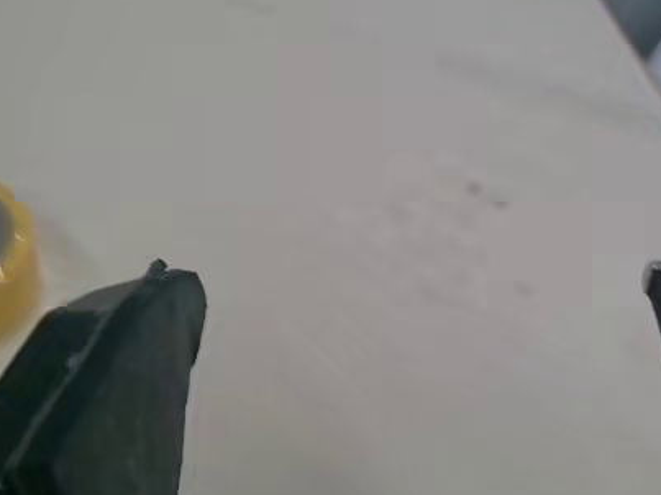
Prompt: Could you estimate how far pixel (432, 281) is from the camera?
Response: 21.1 centimeters.

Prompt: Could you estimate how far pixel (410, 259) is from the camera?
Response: 21.8 centimeters.

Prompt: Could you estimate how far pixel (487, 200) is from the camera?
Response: 26.5 centimeters.

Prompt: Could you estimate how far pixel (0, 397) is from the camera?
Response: 6.2 centimeters.

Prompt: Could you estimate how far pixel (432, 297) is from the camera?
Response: 20.3 centimeters.

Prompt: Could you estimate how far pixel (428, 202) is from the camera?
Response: 25.3 centimeters.

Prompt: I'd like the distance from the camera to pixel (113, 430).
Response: 6.6 centimeters.

